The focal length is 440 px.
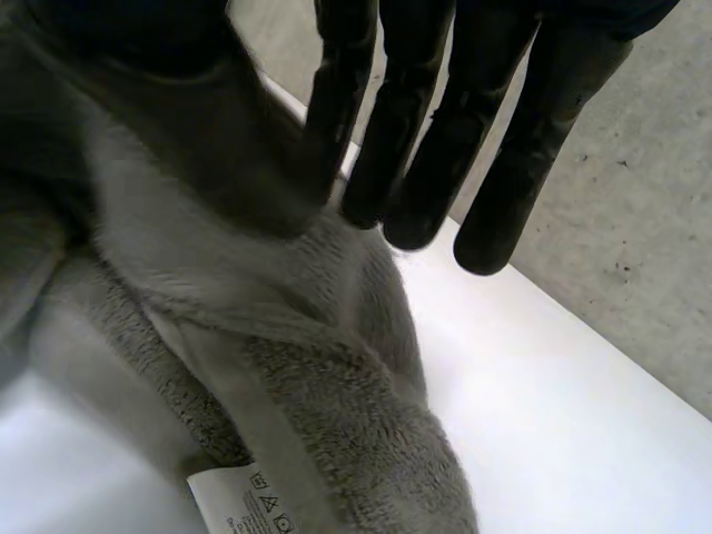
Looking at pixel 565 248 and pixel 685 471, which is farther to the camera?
pixel 565 248

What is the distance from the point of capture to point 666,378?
18.82 inches

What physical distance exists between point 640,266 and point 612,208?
7.1 centimetres

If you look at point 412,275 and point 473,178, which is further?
point 473,178

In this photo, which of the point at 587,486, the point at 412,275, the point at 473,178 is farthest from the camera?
the point at 473,178

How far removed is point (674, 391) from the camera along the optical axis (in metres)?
0.475

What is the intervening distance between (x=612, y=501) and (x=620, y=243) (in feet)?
0.950

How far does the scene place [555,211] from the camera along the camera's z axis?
52.7 centimetres

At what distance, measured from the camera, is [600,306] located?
1.671 ft

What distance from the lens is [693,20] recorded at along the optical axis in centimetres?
43.5

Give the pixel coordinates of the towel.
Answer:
(335,389)

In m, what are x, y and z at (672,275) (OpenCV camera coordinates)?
(0.344, 0.013, 0.467)

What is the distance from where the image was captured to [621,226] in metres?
0.489

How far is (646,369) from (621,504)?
23.1 centimetres

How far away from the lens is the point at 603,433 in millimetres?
362

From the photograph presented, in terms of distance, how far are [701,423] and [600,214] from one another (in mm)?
239

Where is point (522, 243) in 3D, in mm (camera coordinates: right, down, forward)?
(215, -26, 553)

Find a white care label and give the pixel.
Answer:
[238, 501]

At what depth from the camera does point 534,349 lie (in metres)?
0.411
